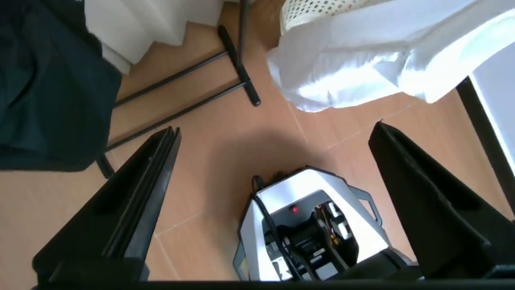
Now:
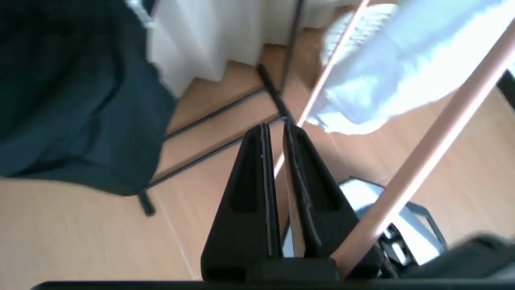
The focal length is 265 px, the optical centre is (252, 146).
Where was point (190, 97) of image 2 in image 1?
[149, 62]
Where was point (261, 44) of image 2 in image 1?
[220, 4]
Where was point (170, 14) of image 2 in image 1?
out of view
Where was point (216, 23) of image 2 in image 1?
out of view
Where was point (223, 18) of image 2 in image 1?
out of view
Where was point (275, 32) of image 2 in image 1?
out of view
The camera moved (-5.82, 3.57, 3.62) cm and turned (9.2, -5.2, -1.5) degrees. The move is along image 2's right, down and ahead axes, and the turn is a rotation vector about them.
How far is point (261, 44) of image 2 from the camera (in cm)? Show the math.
Match in image 1: (220, 4)
Lens distortion: small
With the camera's turn undone = (220, 4) rotated by (-9.2, 5.2, 1.5) degrees = (249, 55)
Shift in x = 249 − 261 = -12 px
Pixels from centre = 249 − 252 = -3 px
Depth = (focal length × move right − pixels from centre × move ahead) ÷ shift = (265 × (-5.82) − (-3) × 3.62) ÷ (-12) = (-1542.3 − (-10.86)) ÷ (-12) = -1531.44 ÷ (-12) = 127.6 cm
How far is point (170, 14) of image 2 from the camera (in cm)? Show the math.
Match in image 1: out of view, so can't triangulate
Depth ≈ 74.2 cm
